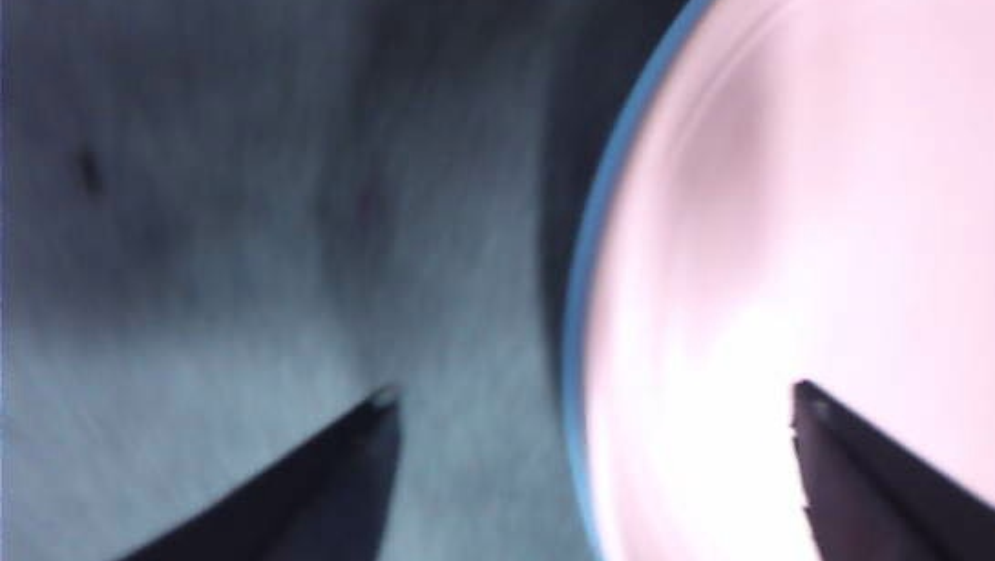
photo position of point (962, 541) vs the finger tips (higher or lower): Lower.
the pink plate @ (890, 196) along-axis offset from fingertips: 3.1 in.
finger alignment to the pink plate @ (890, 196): Right by 2.7 in and up by 0.2 in.
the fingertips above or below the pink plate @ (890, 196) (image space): Below.
